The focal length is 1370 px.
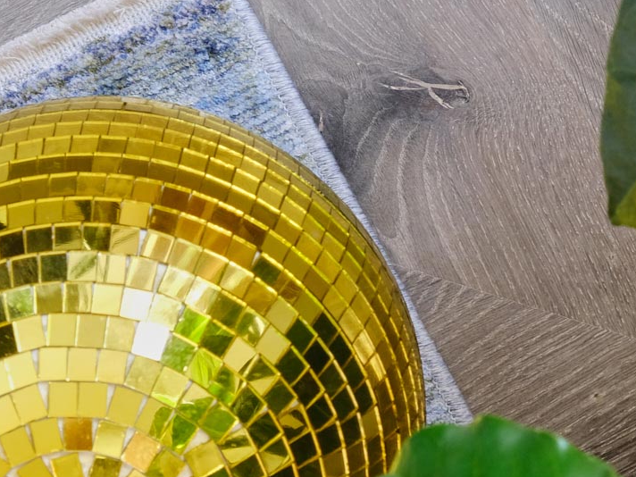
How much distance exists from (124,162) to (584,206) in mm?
497

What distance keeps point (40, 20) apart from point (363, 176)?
0.93 feet

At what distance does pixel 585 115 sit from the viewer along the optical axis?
108cm

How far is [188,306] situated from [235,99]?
464mm

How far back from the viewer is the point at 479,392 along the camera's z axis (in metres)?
1.07

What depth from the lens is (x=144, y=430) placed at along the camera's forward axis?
64 centimetres

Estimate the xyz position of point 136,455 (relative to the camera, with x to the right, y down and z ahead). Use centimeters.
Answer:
(-8, 10, 65)

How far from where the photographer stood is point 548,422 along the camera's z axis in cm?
108

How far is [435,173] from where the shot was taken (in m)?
1.08

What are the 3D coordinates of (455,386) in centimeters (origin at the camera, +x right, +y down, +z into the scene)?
(11, 12, 107)

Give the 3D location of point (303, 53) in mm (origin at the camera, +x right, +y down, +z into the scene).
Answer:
(-11, -148, 1090)

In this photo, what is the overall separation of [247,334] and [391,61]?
1.61 feet

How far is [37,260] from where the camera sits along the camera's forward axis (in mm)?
650

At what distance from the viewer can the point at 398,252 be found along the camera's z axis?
3.56ft

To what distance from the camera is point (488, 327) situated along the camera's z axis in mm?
1076

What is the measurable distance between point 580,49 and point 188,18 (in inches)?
12.3

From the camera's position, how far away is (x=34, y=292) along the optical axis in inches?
25.5

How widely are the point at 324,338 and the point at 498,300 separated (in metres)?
0.44
